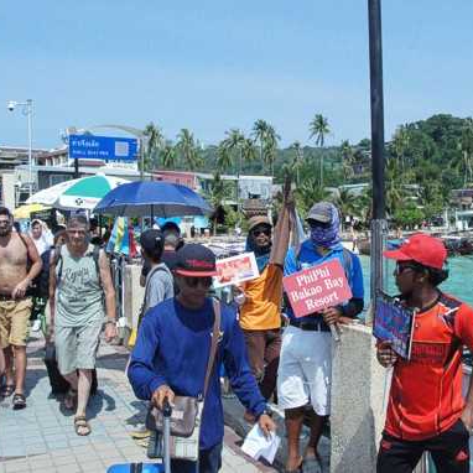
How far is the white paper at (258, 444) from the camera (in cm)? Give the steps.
Opposite edges: (245, 437), (277, 452)
True size ≈ 18.6 cm
Apparent size = √((277 − 245)² + (452 − 437)²) = 35 px
Focal length ≈ 640 px
Depth = focal length × true size / apparent size = 640 × 18.6 / 35 = 340.1 cm
